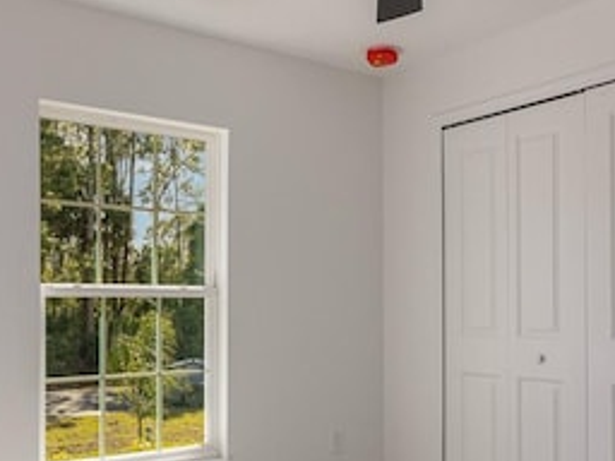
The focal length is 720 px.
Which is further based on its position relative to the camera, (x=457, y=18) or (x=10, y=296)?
(x=457, y=18)

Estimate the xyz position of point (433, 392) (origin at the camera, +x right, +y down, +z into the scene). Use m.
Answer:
(0.66, 0.87, 3.81)

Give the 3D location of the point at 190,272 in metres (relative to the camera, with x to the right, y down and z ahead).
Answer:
(-0.57, 0.21, 3.47)

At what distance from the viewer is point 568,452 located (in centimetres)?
321

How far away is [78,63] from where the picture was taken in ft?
10.2

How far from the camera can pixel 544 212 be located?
11.2ft

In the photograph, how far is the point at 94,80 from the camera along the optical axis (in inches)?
123

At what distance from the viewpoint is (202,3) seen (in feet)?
10.3

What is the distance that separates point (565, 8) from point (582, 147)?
0.60 meters

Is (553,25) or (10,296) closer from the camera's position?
(10,296)

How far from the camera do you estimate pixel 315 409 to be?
12.3ft

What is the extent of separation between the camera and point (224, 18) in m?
3.31

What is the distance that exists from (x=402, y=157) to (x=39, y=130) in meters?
1.97

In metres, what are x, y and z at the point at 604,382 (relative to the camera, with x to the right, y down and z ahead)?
(1.25, 0.66, 3.11)

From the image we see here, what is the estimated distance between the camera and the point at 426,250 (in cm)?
393

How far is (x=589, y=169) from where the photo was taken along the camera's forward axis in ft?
10.7

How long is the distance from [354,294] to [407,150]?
84cm

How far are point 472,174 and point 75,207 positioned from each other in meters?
1.95

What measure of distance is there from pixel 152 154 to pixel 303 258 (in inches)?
37.3

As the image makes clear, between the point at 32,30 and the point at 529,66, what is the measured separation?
2.20 metres
